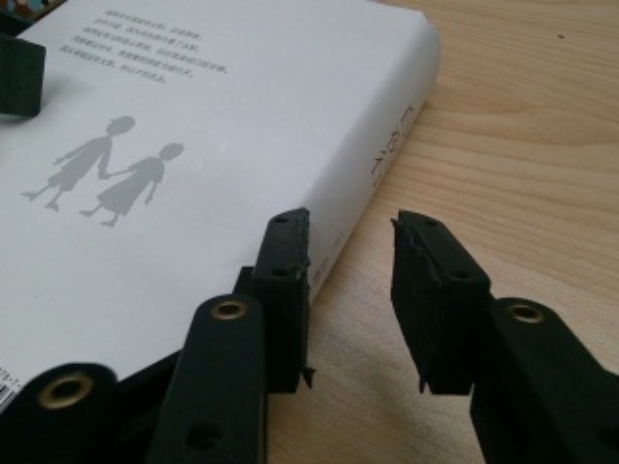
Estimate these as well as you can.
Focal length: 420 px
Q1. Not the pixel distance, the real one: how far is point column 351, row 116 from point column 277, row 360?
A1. approx. 0.080 m

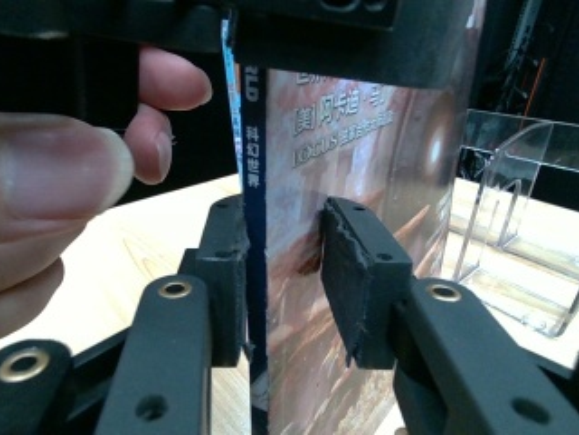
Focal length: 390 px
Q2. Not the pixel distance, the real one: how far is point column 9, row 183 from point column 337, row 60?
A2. approx. 0.055 m

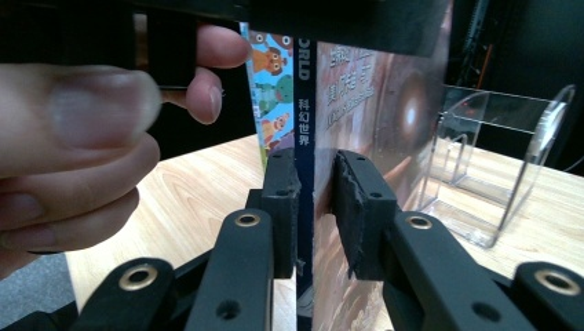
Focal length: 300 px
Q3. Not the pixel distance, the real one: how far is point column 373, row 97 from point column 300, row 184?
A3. approx. 0.070 m

